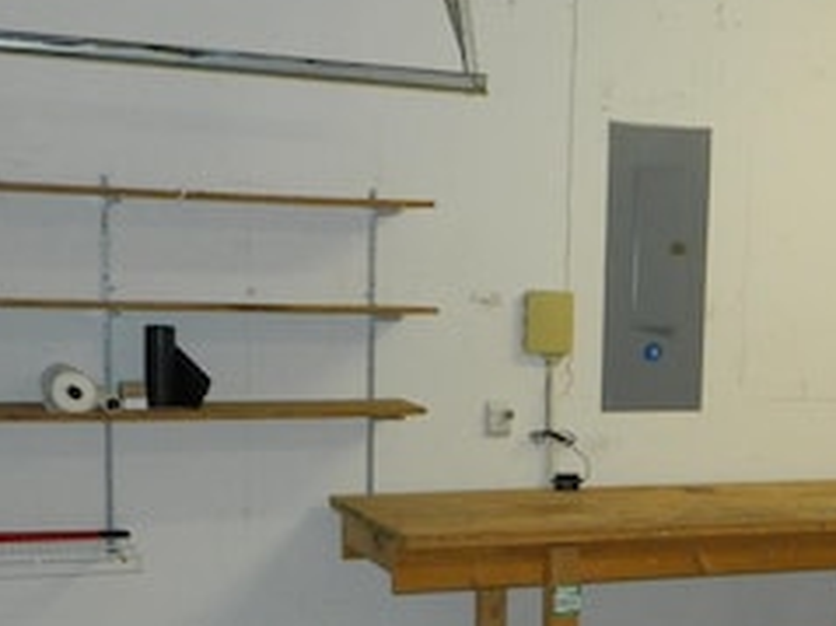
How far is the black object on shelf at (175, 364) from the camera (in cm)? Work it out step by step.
Edges: (171, 324), (171, 409)
Actual size: about 22.7 cm
Apparent size = 409 - 324 = 85 px
Focal length: about 1590 px
Depth = focal length * actual size / apparent size = 1590 * 22.7 / 85 = 424.6 cm
